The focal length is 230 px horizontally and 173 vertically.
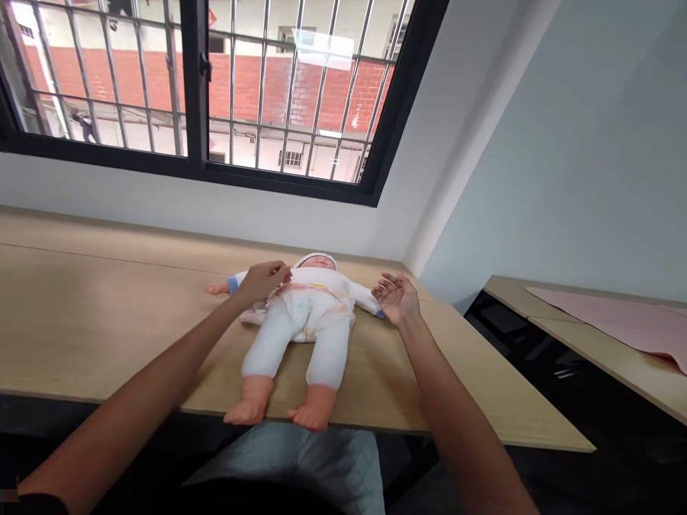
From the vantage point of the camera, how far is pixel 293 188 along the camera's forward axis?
2.865ft

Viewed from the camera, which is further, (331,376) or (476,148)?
(476,148)

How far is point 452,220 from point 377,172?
355 millimetres

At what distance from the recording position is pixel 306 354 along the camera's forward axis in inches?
15.38

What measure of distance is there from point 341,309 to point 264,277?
156mm

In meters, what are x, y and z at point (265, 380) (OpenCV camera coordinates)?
(-0.102, 0.213, 0.292)

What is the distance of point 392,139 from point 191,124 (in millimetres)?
704

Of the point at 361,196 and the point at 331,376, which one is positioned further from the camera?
the point at 361,196

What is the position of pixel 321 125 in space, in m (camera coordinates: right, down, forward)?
(-0.402, -3.177, 4.117)

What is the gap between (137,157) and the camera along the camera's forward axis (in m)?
0.772

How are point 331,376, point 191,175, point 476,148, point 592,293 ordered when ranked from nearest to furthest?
1. point 331,376
2. point 476,148
3. point 191,175
4. point 592,293

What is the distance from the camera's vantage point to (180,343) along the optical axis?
277 mm

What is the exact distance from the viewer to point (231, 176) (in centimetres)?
84.4

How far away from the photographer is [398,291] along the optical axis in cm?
45.9

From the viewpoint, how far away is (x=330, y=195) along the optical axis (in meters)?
0.892

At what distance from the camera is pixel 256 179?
853 millimetres

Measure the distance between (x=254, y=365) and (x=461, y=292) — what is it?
0.857 metres

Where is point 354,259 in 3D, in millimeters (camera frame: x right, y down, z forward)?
(47, 9, 1023)

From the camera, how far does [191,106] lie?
0.736m

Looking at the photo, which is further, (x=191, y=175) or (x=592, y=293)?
(x=592, y=293)

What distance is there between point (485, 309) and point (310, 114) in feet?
14.380

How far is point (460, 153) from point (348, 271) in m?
0.647

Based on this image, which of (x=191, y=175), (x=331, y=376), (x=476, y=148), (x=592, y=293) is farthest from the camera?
(x=592, y=293)
